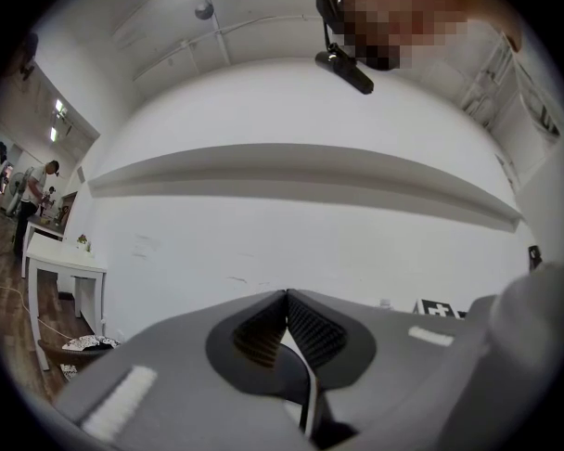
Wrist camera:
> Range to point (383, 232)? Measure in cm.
That's 50.7 cm.
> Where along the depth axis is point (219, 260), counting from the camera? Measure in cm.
52.8 cm.
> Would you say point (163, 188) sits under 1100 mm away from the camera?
yes
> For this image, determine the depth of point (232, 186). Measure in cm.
Estimated at 63.0 cm.
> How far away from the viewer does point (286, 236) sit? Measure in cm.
That's 53.9 cm.
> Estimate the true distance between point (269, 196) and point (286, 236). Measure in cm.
They're about 19.3 cm apart.
